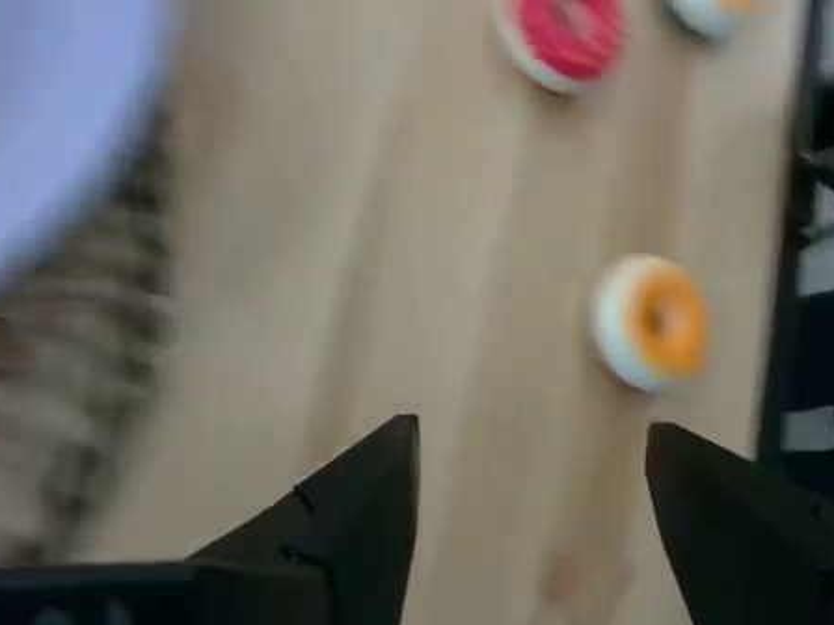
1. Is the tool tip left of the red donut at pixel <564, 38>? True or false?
True
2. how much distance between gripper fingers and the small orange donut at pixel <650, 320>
12.0 cm
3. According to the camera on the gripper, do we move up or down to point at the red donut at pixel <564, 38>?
Up
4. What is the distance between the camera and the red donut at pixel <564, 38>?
20.8 cm
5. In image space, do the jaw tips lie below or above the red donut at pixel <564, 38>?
Below
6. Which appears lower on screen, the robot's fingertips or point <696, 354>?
The robot's fingertips
